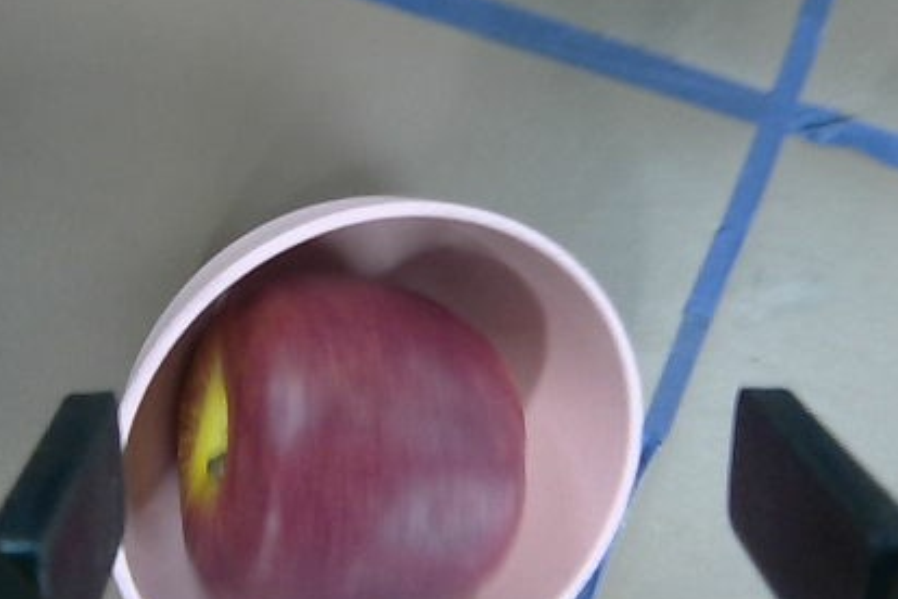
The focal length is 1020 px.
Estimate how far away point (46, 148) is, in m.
0.235
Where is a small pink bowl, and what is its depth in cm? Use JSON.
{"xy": [473, 259], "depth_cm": 24.3}
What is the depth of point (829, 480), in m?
0.117
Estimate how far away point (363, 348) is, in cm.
21.5
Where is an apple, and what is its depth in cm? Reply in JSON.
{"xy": [354, 422], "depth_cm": 21.5}
